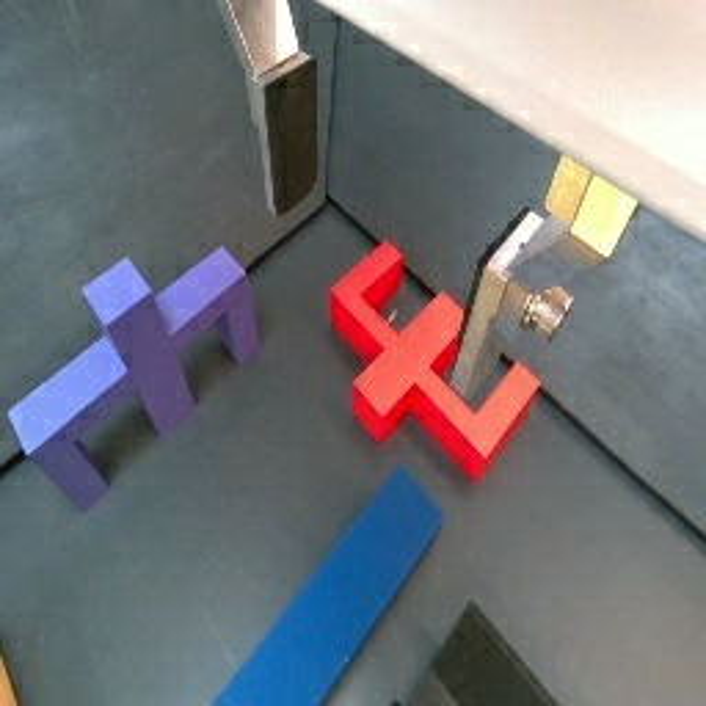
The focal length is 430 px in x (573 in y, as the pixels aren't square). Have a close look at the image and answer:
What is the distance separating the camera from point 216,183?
37.9cm

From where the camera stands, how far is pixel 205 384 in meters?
0.35

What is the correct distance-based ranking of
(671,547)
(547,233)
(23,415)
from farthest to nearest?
1. (671,547)
2. (23,415)
3. (547,233)

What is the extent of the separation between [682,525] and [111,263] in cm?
44.2

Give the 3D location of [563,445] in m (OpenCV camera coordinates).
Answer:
(0.165, 0.050, 0.322)

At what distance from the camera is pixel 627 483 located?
308 millimetres

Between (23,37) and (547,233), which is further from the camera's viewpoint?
(23,37)

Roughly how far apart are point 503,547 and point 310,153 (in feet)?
0.78

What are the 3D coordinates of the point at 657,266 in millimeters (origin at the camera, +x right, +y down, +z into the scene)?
(187, -40, 255)

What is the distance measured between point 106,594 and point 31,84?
268mm

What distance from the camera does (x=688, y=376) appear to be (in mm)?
265

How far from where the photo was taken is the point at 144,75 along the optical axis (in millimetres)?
339

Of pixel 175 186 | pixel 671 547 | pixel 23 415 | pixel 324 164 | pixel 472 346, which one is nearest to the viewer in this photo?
pixel 472 346

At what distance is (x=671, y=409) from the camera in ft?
0.92

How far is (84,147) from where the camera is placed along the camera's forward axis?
1.051 ft

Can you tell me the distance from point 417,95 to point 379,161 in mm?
61

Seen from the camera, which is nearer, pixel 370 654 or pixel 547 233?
pixel 547 233

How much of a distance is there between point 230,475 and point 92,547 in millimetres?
95

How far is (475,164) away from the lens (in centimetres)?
32.0

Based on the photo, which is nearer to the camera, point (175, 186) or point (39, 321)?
point (39, 321)

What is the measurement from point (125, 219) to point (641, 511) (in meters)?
0.42

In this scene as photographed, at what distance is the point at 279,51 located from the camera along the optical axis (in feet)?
0.41

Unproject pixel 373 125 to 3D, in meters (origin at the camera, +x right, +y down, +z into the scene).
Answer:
(0.026, -0.154, 0.382)
